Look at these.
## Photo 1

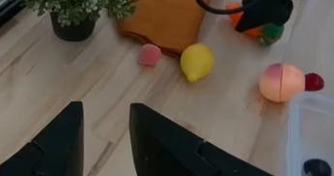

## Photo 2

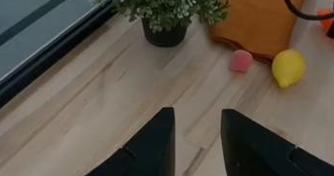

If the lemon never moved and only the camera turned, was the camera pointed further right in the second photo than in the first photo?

No

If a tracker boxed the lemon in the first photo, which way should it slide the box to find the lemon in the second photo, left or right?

Right

